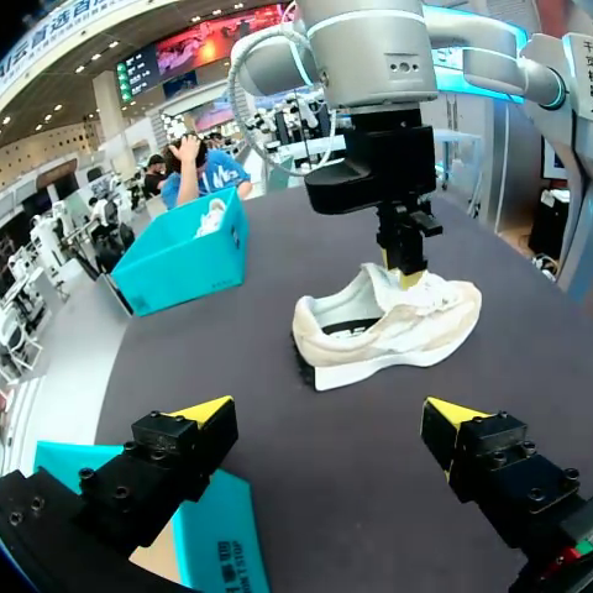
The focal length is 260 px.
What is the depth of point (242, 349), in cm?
41.7
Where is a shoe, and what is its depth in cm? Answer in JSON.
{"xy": [383, 329], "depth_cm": 29.2}
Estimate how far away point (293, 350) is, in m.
0.401
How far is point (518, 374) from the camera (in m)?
0.297
